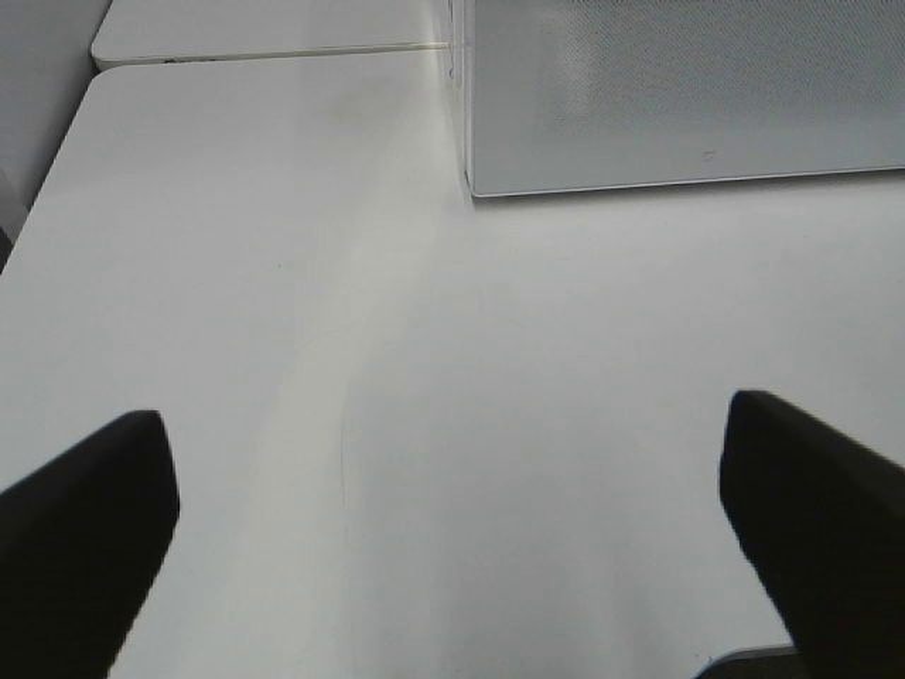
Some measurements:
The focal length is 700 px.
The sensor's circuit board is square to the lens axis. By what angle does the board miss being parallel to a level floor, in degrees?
39 deg
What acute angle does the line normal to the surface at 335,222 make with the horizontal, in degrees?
90 deg
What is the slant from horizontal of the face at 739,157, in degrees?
90 deg
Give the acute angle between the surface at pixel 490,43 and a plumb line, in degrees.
1 deg
